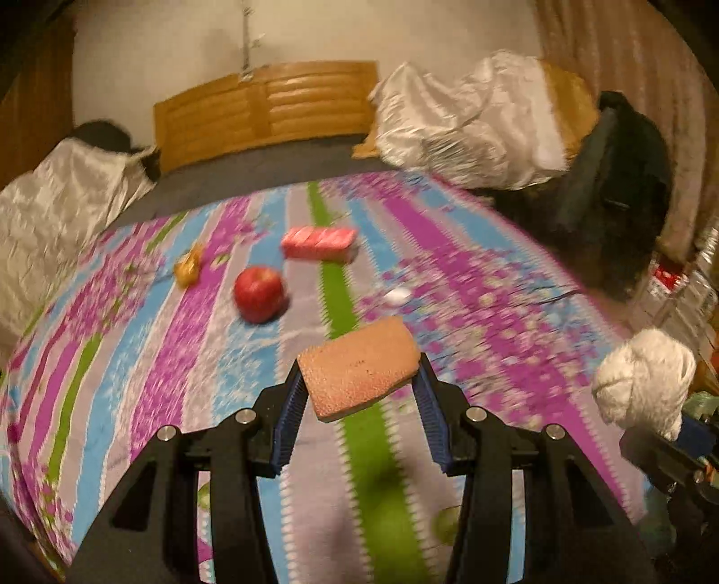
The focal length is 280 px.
Need depth of the spot at pixel (x=213, y=174) from the camera. (Unit: mm) -> Roughly 1091 millimeters from the viewpoint.
What's the distance from my viewpoint to the spot at pixel (x=463, y=179) (mm)? -> Close to 1092 millimeters.
Give me the range from the camera to the spot at pixel (x=503, y=123). (Unit: mm) -> Maybe 1104 millimeters.
Camera-to-spot at pixel (x=585, y=339) range (mm)? -> Maybe 294 millimeters.
Give me the depth of the spot at pixel (x=421, y=86). (Unit: mm) -> Maybe 1105 millimeters.
Tell me the distance from the viewpoint to the spot at pixel (x=164, y=343). (Unit: mm) -> That's 329 millimeters.
Report the point-to-point distance between the spot at pixel (x=503, y=123) and the spot at pixel (x=585, y=339). (Unit: mm) -> About 1343 millimeters, straight-line.
